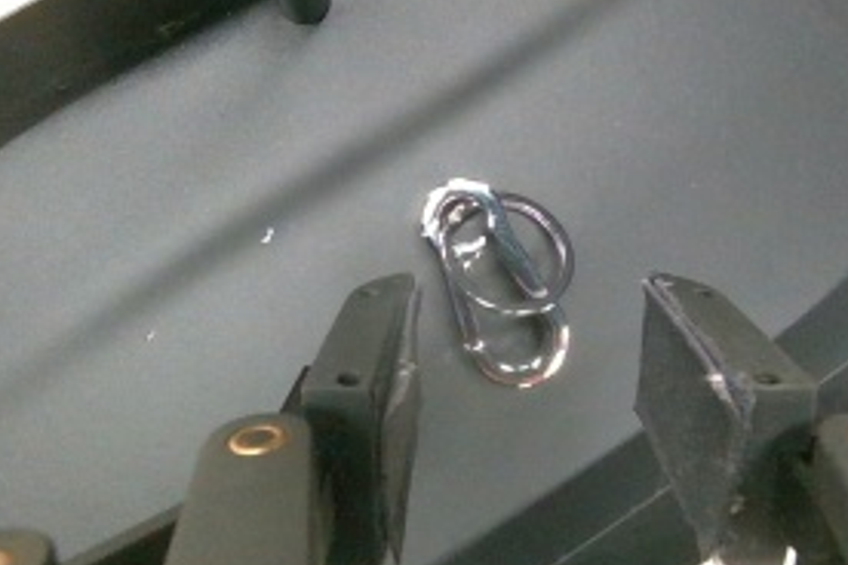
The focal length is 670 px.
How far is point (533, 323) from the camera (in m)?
0.15
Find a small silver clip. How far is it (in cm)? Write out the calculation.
Pixel: (465, 201)
Opposite edges: (475, 181), (548, 380)
Span in pixels = sqrt((548 - 475)^2 + (380 - 181)^2) = 212 px
True span: about 4.9 cm
Depth = focal length * true span / span in pixels = 670 * 4.9 / 212 = 15.5 cm
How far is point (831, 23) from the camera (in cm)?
16.4
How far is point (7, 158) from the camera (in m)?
0.14
